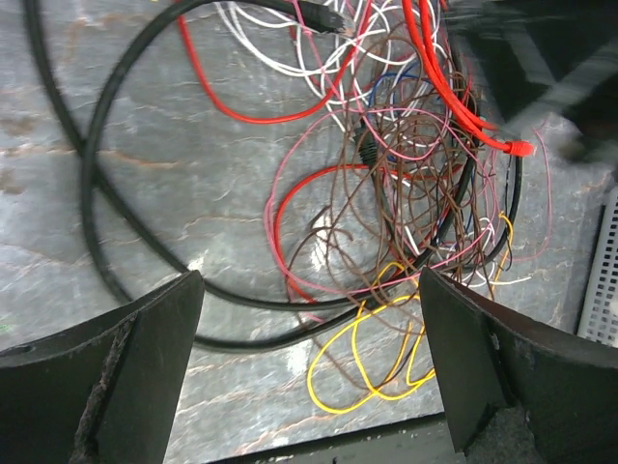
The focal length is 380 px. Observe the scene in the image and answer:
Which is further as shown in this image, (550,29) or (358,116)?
(358,116)

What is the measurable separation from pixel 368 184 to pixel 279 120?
3.36 inches

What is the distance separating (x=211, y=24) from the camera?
20.9 centimetres

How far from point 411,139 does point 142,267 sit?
0.21 m

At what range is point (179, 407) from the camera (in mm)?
228

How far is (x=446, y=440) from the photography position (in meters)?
0.39

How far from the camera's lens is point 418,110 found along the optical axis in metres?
0.29

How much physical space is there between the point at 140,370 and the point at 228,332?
0.15 metres

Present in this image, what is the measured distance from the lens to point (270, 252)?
0.25m

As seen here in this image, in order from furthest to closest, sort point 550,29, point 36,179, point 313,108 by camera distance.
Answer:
1. point 313,108
2. point 36,179
3. point 550,29

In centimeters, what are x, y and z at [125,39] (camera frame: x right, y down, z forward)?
(-9.5, -9.7, 18.8)

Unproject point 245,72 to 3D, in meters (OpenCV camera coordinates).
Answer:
(-0.041, -0.096, 0.224)

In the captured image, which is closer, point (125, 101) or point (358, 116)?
point (125, 101)

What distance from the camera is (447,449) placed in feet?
1.29

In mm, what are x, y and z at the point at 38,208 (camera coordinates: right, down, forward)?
(-131, -12, 177)

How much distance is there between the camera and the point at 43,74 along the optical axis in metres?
0.17

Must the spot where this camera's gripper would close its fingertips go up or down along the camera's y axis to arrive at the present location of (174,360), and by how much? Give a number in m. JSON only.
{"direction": "down", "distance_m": 0.022}

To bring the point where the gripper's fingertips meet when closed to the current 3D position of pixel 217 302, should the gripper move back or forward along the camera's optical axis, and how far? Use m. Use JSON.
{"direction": "forward", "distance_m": 0.084}

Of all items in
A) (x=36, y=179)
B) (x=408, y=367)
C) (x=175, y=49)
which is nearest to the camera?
(x=36, y=179)

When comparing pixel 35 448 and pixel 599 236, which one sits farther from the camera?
pixel 599 236

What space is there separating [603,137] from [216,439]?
0.27 metres

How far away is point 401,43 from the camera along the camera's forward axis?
28.1 centimetres

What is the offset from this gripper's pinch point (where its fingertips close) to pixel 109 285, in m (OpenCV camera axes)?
(-0.104, 0.008, 0.044)

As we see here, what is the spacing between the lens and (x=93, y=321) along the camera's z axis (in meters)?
0.09

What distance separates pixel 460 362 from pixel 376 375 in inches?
8.92

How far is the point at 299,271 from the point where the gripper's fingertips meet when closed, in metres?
0.11
